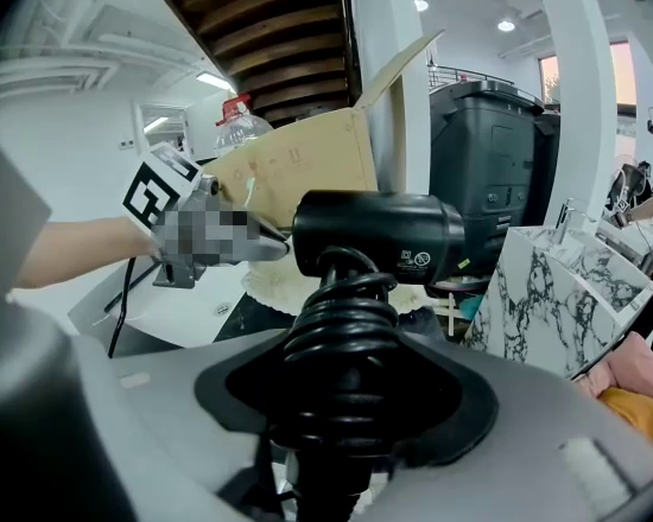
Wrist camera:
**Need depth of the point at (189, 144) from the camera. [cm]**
221.4 cm

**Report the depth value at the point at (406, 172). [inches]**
22.3 in

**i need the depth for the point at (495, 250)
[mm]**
687 mm

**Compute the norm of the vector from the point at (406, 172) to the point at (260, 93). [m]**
2.218 m

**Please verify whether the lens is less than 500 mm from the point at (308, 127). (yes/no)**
yes

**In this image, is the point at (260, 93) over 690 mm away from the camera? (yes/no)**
yes

